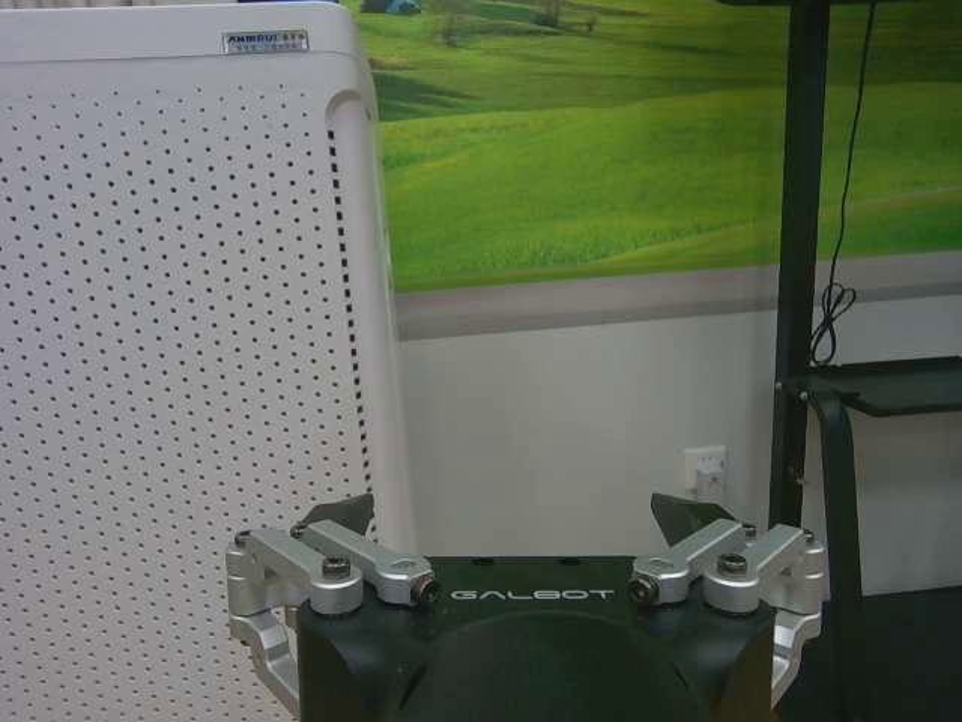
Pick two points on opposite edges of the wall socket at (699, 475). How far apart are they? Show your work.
Physical span ~ 7.6 cm
Opposite edges: (684, 475), (726, 475)
Span in the image = 726 - 684 = 42 px
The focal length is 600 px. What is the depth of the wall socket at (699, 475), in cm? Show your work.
Depth = focal length * physical span / span in the image = 600 * 7.6 / 42 = 108.6 cm
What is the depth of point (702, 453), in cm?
114.1
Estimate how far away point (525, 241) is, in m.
1.033
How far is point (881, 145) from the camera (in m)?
1.053
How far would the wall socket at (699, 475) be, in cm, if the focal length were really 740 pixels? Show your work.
Depth = focal length * physical span / span in the image = 740 * 7.6 / 42 = 133.9 cm
